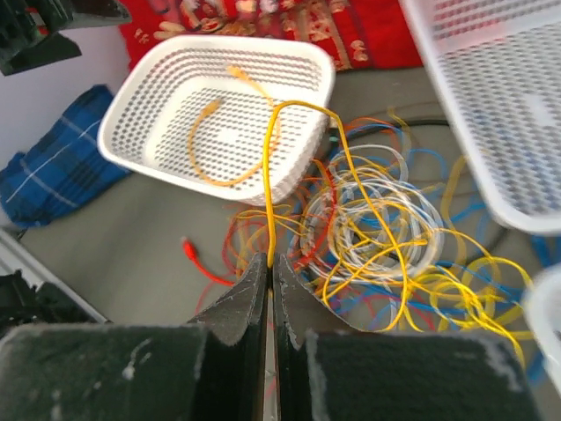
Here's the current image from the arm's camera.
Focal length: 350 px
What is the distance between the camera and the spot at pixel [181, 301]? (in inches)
Roughly 19.1in
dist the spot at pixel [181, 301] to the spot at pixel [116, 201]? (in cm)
Roughly 23.4cm
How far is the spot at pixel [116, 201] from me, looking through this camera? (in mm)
Roughly 597mm
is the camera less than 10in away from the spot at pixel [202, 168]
No
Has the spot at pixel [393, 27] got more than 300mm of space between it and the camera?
Yes
